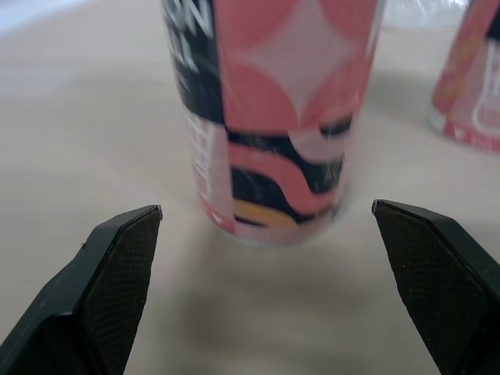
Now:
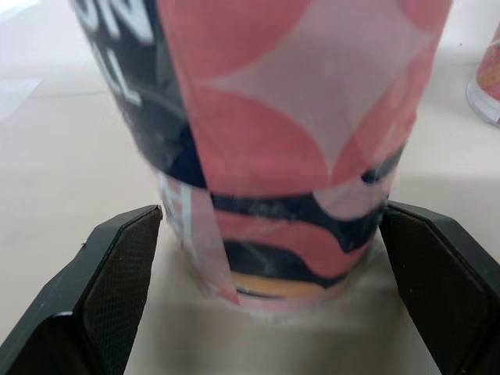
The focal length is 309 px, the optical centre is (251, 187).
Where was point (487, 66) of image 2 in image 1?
[439, 89]
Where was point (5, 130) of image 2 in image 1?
[50, 107]
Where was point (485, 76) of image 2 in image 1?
[438, 97]
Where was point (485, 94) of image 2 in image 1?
[437, 110]
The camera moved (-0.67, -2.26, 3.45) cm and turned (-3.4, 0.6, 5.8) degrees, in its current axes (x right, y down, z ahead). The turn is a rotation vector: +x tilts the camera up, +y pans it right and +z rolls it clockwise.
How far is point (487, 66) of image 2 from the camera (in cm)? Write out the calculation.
Same point in image 1: (439, 89)
Lens distortion: small
Corrected for the turn = (439, 89) rotated by (3.4, -0.6, -5.8) degrees = (427, 50)
Disparity in x = 427 - 487 = -60 px
Pixels from centre = 427 - 251 = 176 px
Depth = (focal length × move right - pixels from centre × move ahead) / disparity = (309 × (-0.67) - 176 × 3.45) / (-60) = (-207.03 - 607.2) / (-60) = -814.23 / (-60) = 13.6 cm
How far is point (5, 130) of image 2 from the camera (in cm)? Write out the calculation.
Same point in image 1: (50, 107)
Lens distortion: small
Corrected for the turn = (50, 107) rotated by (3.4, -0.6, -5.8) degrees = (34, 108)
Disparity in x = 34 - 5 = 29 px
Pixels from centre = 34 - 251 = -217 px
Depth = (focal length × move right - pixels from centre × move ahead) / disparity = (309 × (-0.67) - (-217) × 3.45) / 29 = (-207.03 - (-748.65)) / 29 = 541.62 / 29 = 18.7 cm
